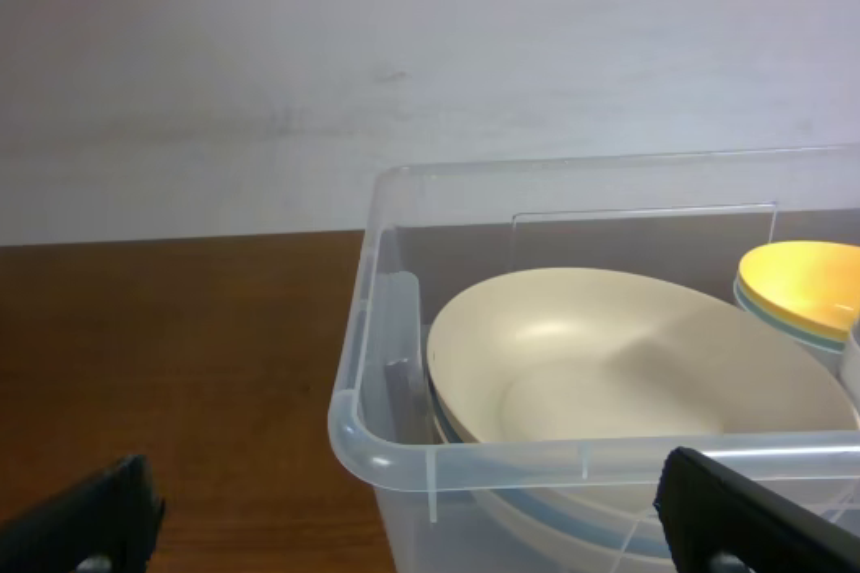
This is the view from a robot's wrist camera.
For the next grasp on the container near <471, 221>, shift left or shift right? Right.
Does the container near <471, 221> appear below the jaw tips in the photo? No.
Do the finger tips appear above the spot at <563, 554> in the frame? Yes.
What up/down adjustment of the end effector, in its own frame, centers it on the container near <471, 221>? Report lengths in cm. Down by 5.3 centimetres.
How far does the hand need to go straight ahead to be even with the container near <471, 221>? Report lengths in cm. 30.6 centimetres.
